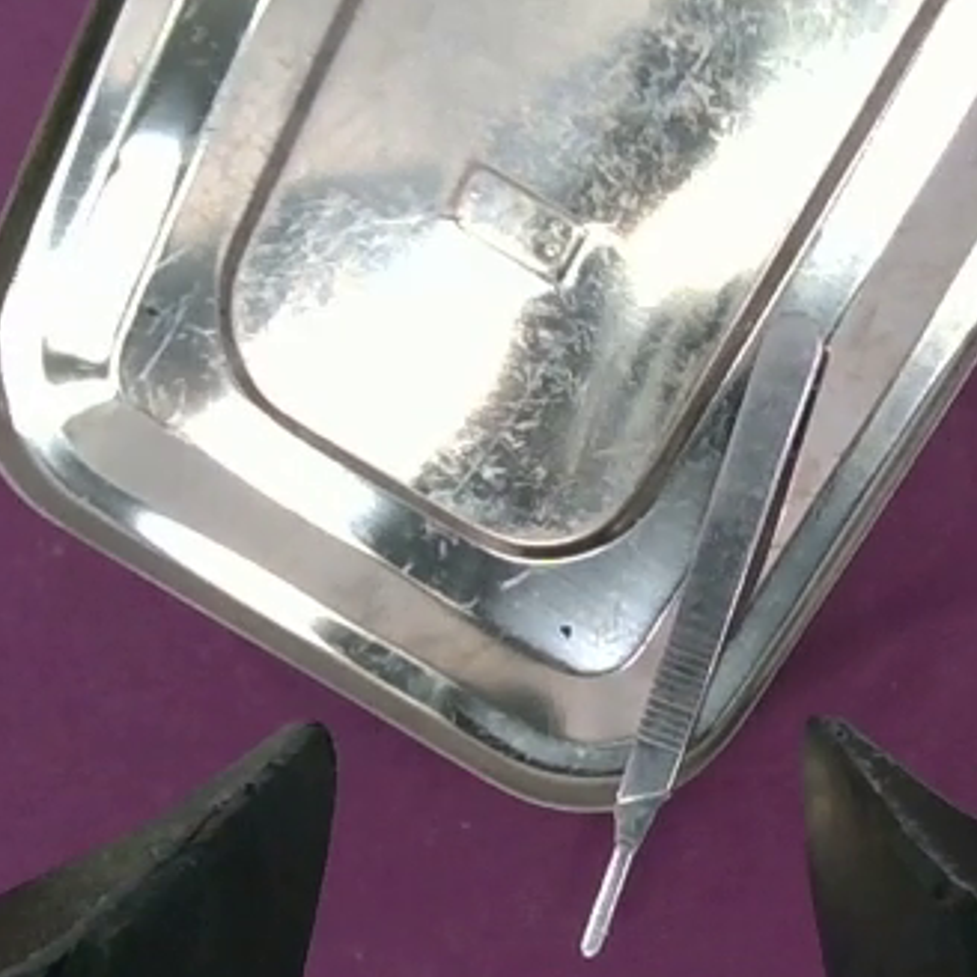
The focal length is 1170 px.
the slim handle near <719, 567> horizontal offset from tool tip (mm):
right: 25
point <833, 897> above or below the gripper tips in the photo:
below
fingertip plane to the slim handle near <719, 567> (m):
0.06
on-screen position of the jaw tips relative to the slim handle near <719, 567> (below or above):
below
